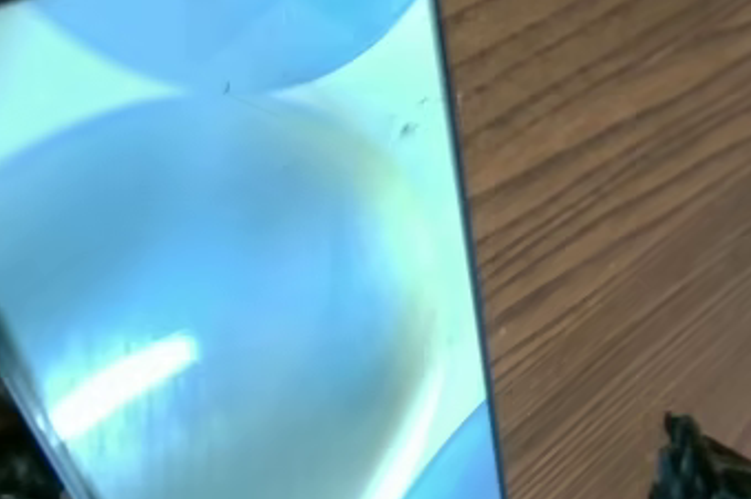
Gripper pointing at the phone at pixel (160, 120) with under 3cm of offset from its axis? no
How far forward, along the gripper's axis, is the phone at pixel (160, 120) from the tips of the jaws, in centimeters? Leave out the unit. 1.5
